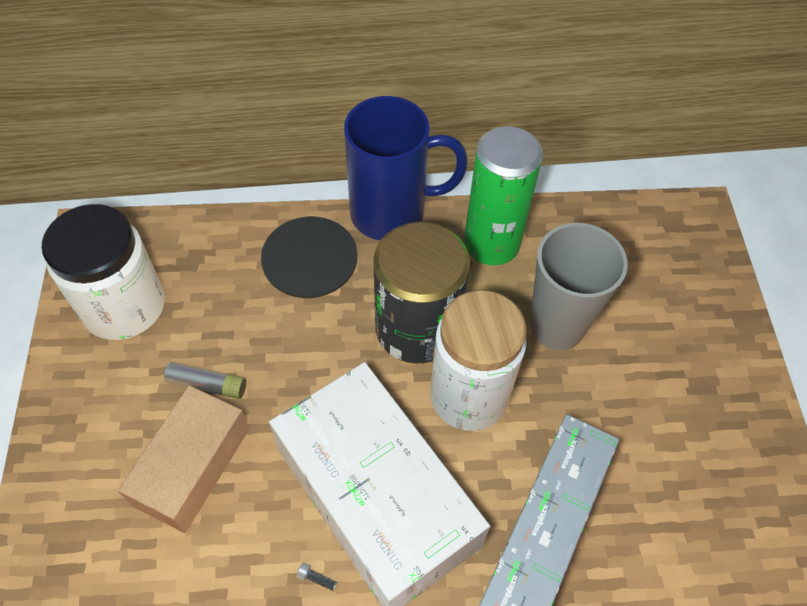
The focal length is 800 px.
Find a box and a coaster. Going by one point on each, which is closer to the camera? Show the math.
Box: pixel (185, 459), depth ≈ 59.3 cm
Coaster: pixel (308, 257), depth ≈ 73.3 cm
Comparison: 59.3 < 73.3
Closer: box
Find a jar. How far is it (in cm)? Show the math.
Location: (477, 358)
Opposite edges: (434, 347), (517, 373)
Span in the image = √((517 - 434)² + (373 - 347)²) = 87 px
Physical span ≈ 6.2 cm
Distance from the camera = focal length × physical span / span in the image = 800 × 6.2 / 87 = 57.0 cm
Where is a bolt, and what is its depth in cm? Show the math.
Location: (315, 576)
Opposite edges: (298, 569), (336, 587)
Span in the image = √((336 - 298)² + (587 - 569)²) = 42 px
Physical span ≈ 3.1 cm
Distance from the camera = focal length × physical span / span in the image = 800 × 3.1 / 42 = 59.0 cm
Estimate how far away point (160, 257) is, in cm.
73.5
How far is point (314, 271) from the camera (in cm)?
72.5
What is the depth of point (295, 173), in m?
1.599
